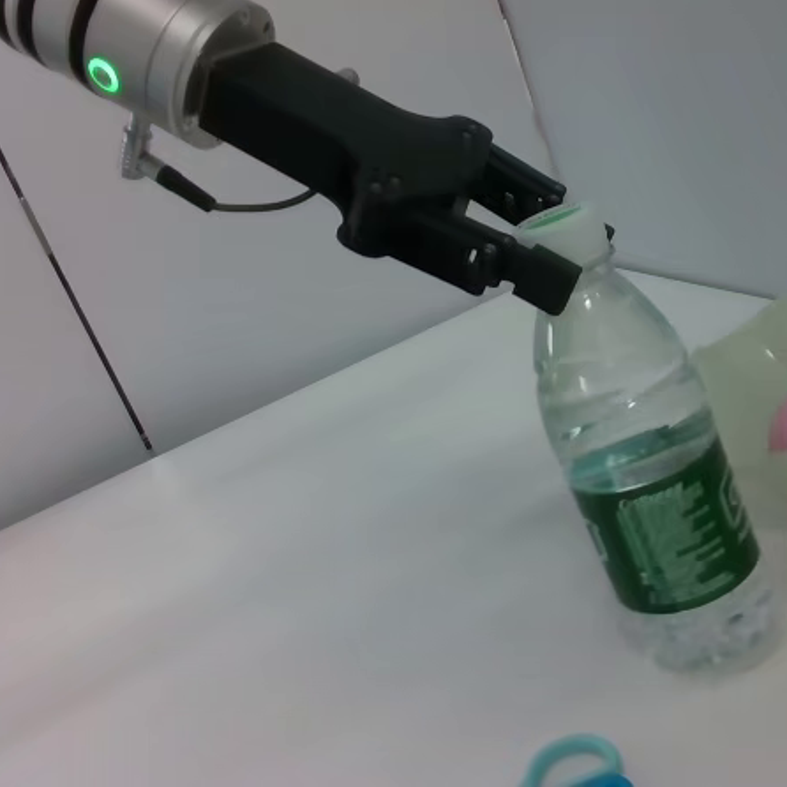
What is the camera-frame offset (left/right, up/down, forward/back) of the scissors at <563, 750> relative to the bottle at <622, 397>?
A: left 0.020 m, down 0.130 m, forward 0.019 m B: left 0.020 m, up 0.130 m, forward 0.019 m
A
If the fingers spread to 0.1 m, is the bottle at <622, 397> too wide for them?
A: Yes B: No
B
